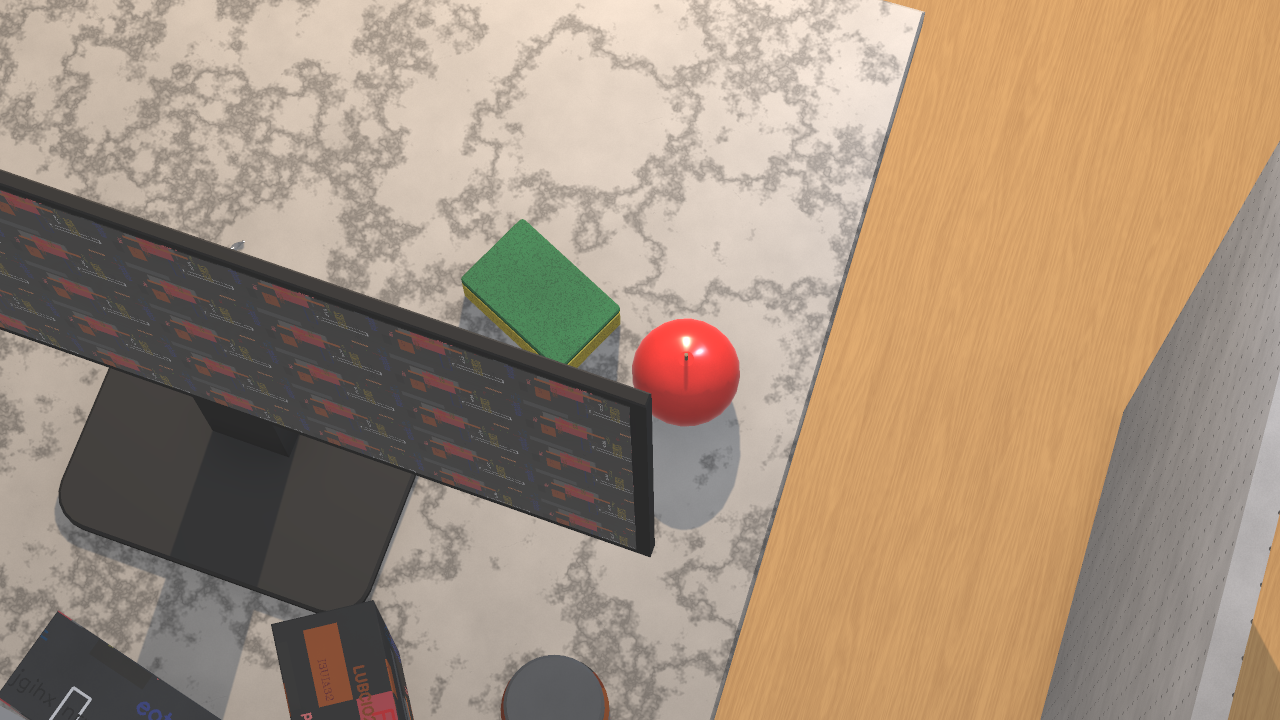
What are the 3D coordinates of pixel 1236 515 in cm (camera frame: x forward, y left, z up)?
(172.8, -35.0, -9.1)

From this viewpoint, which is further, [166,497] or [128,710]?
[166,497]

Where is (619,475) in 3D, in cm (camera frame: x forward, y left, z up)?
(161.7, 1.1, -6.3)

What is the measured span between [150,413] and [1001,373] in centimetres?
110.4

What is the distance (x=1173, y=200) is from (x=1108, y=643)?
721 mm

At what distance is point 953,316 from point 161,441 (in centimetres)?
109.5

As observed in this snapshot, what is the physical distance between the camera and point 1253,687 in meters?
2.75

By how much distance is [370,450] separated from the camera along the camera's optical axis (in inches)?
70.47

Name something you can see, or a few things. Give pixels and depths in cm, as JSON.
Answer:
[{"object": "monitor", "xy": [305, 379], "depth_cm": 166.8}]

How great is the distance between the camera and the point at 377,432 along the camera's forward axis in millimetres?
1734

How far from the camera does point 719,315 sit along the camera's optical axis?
1.99 m

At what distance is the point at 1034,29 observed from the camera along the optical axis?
2.94 metres

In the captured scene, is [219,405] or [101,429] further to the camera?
[101,429]

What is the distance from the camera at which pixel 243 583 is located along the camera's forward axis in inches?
76.13

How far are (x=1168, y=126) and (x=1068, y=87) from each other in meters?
0.10

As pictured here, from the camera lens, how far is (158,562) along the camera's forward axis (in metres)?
1.95

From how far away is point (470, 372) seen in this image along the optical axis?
1515mm

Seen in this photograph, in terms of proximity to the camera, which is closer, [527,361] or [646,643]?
[527,361]
